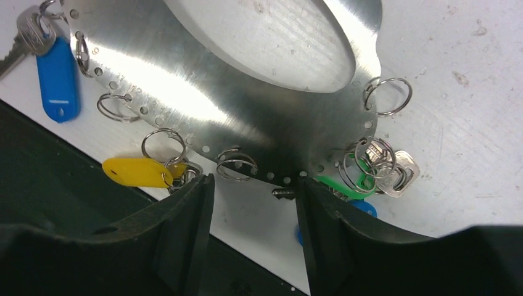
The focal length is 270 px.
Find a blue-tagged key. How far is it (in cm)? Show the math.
Pixel: (55, 63)
Opposite edges: (53, 45), (63, 121)
Size in the image = √((63 - 53)² + (121 - 45)²) = 77 px
Real size ≈ 4.3 cm
Depth = focal length × real size / size in the image = 270 × 4.3 / 77 = 15.1 cm
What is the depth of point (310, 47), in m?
0.14
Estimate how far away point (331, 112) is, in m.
0.14
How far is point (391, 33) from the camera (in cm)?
13.4
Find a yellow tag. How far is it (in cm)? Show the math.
Pixel: (133, 172)
Opposite edges: (103, 170), (172, 173)
Size in the image = √((172 - 103)² + (173 - 170)²) = 69 px
Real size ≈ 4.3 cm
Depth = focal length × real size / size in the image = 270 × 4.3 / 69 = 16.8 cm
